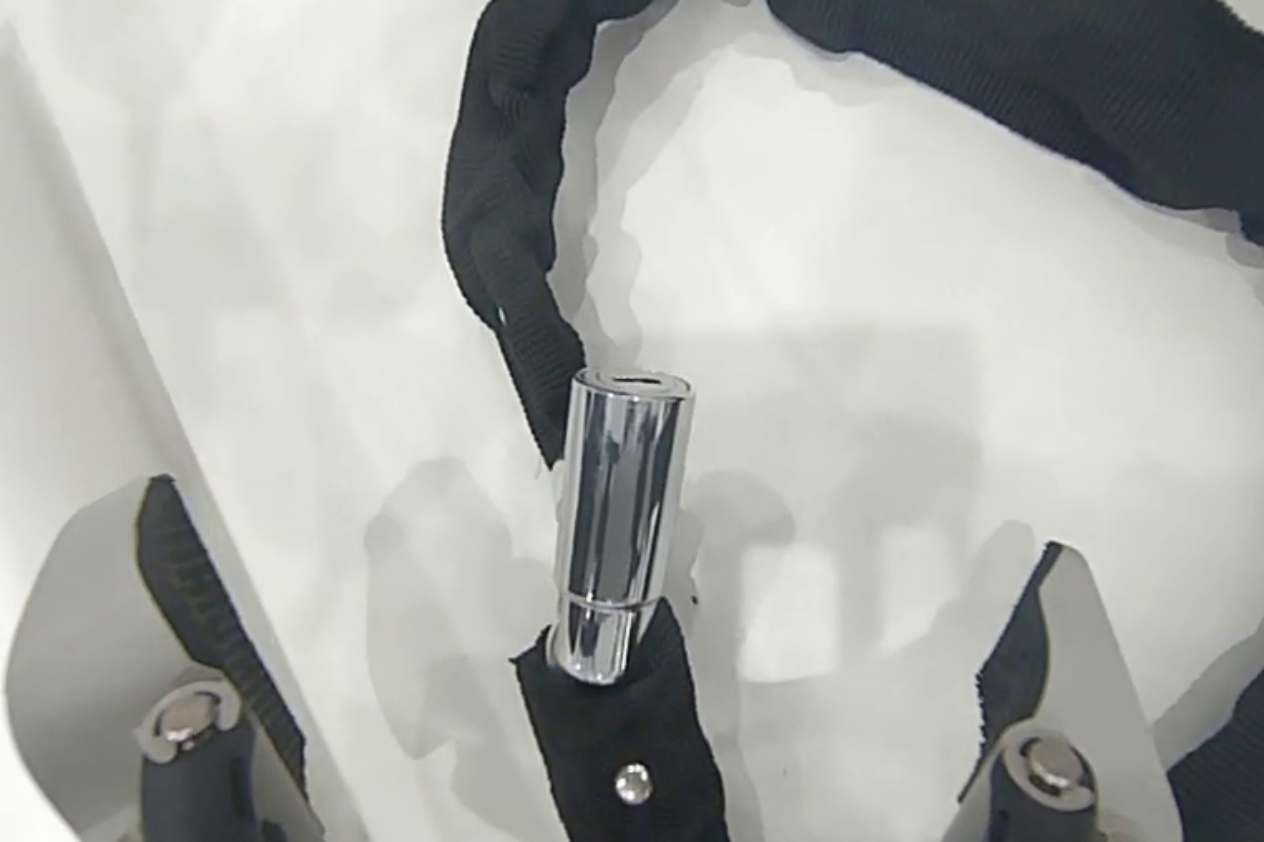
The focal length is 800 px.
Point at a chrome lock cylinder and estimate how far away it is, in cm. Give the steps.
Pixel: (622, 467)
Endpoints: (559, 520), (671, 536)
Size in the image = sqrt((671 - 559)**2 + (536 - 520)**2) = 113 px
Real size ~ 1.7 cm
Distance = focal length * real size / size in the image = 800 * 1.7 / 113 = 12.0 cm
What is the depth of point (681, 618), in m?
0.153
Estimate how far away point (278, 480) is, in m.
0.174
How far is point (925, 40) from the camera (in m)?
0.134
